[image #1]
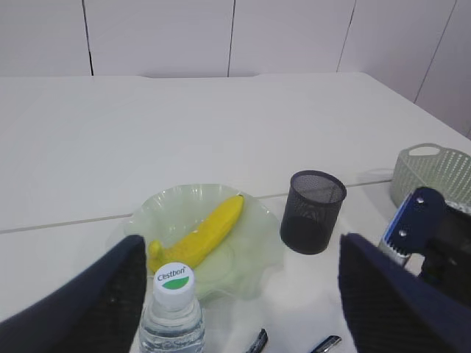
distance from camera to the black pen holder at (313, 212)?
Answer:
513 mm.
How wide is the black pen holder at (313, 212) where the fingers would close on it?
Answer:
77 mm.
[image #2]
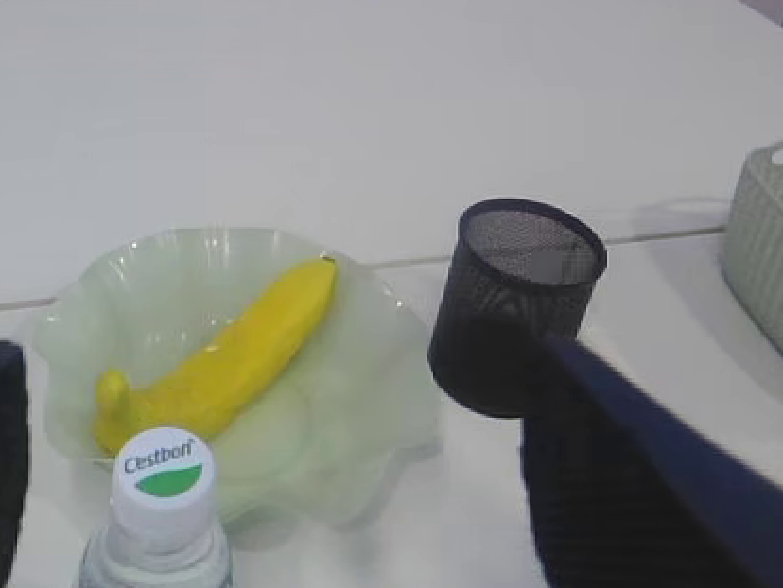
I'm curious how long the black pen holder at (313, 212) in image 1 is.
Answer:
129 mm.
